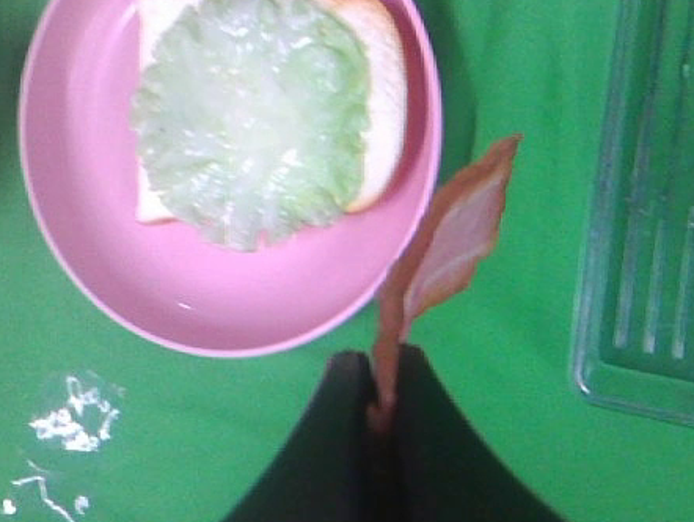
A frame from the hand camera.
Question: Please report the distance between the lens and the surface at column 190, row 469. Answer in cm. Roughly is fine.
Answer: 39

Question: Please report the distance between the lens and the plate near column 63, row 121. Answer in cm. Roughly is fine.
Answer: 39

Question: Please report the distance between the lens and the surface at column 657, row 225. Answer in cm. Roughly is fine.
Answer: 32

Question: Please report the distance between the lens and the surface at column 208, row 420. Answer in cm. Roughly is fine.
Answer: 39

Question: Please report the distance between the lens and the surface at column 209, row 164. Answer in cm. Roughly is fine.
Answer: 35

